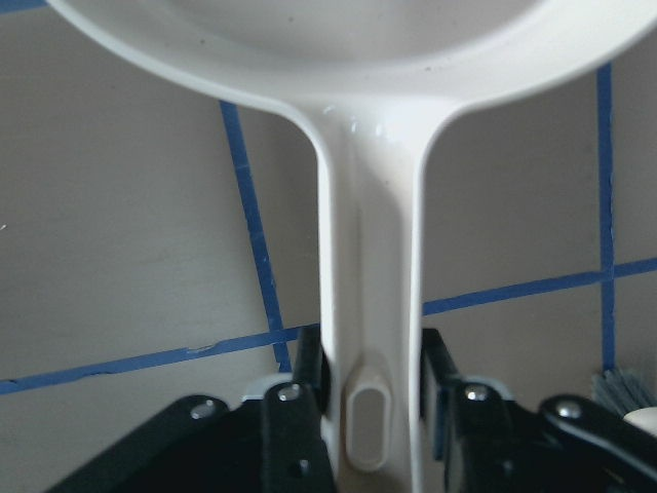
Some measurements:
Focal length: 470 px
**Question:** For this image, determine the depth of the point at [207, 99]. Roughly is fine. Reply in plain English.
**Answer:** Approximately 0.28 m.

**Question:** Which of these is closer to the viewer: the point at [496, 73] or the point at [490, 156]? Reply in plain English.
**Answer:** The point at [496, 73], it seems.

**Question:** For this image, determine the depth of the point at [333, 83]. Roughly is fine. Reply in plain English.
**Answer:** Somewhere near 0.15 m.

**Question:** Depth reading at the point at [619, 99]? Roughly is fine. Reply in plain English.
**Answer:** About 0.31 m from the camera.

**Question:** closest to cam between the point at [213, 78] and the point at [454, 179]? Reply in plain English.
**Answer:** It looks like the point at [213, 78] is nearer.

